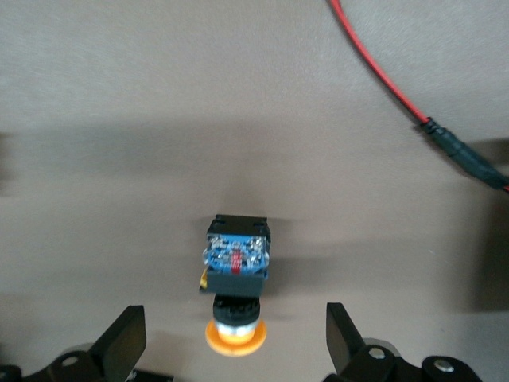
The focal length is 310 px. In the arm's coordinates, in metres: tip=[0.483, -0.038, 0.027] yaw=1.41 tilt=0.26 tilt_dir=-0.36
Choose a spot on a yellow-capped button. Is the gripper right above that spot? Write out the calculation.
Yellow-capped button: at (235, 268)
Where the gripper would land: (240, 296)
Error right in the image ~ -0.002 m
Error up in the image ~ 0.018 m
Image right, in the arm's axes = (cos(yaw), sin(yaw)) = (cos(1.41), sin(1.41)) = (0.160, 0.987)
Image up, in the arm's axes = (-sin(yaw), cos(yaw)) = (-0.987, 0.160)
Move = error right * image right + error up * image up = -0.002 * (0.160, 0.987) + 0.018 * (-0.987, 0.160) = (-0.018, 0.001) m
Target = tip + move = (0.483, -0.038) + (-0.018, 0.001) = (0.465, -0.037) m
Distance to move = sqrt((-0.018)**2 + 0.001**2) = 0.018 m
Lined up (within 0.02 m)? 0.018 < 0.02, so yes
